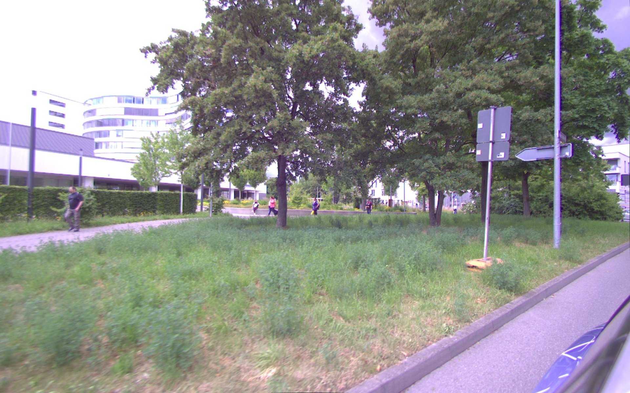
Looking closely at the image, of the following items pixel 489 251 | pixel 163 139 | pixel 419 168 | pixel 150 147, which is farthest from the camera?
pixel 150 147

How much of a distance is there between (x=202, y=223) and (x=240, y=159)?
16.0 feet

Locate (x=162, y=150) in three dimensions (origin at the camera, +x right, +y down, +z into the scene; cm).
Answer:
(-1027, -284, 2263)

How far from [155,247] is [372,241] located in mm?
5134

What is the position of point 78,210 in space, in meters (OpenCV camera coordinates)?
(-8.77, 0.63, 12.30)

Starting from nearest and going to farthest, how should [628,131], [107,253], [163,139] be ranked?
1. [107,253]
2. [628,131]
3. [163,139]

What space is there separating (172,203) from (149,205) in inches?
76.3

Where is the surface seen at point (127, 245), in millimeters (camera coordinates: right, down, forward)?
(-3914, 1088, 6950)

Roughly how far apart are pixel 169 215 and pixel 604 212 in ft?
114

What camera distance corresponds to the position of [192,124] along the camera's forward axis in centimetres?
1206

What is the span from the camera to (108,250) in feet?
22.2

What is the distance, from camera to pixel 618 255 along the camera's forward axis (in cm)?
851

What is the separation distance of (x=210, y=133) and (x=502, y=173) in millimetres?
11033

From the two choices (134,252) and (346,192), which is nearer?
(134,252)

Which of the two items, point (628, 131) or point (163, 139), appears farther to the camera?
point (163, 139)

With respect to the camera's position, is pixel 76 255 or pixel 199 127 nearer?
pixel 76 255

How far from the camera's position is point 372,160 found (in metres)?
15.2

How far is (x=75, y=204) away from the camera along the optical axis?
40.2ft

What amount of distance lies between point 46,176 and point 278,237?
44.1m

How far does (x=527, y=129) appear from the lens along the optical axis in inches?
455

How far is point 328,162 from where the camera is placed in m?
11.6

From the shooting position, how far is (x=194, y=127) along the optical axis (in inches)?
478

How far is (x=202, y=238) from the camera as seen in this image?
26.4 ft
